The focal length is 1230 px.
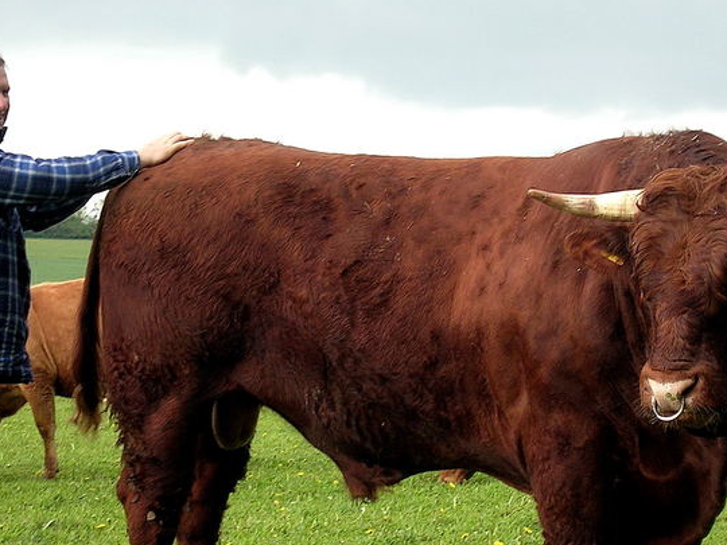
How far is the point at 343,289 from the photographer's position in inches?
226

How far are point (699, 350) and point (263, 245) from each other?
7.41ft

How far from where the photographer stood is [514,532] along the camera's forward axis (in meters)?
9.05

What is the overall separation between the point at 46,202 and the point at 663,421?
120 inches

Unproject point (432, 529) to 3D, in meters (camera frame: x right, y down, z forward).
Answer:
(0.52, 1.94, 9.26)

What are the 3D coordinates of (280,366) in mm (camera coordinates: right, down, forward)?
(-399, 454, 5926)

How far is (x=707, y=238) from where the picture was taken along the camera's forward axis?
4677mm

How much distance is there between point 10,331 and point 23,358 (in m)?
0.17

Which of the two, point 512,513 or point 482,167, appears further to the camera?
point 512,513

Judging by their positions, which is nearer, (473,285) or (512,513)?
(473,285)

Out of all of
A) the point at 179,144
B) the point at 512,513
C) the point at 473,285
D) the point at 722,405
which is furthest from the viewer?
the point at 512,513

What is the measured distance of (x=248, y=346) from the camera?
19.6 feet

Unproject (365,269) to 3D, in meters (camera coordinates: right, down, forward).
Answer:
(0.01, -0.01, 5.73)

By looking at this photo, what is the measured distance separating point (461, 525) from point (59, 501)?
3978 millimetres

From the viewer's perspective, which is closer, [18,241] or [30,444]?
[18,241]

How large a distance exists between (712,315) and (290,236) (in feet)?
7.01

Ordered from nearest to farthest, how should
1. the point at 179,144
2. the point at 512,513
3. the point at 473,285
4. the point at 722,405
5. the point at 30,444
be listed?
the point at 722,405
the point at 473,285
the point at 179,144
the point at 512,513
the point at 30,444

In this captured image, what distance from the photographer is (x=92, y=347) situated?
6.71 meters

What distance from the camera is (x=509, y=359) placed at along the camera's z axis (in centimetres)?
528

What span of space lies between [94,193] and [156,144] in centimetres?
54

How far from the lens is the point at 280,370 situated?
593 centimetres

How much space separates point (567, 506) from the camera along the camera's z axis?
506cm

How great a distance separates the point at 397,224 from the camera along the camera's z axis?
577 centimetres
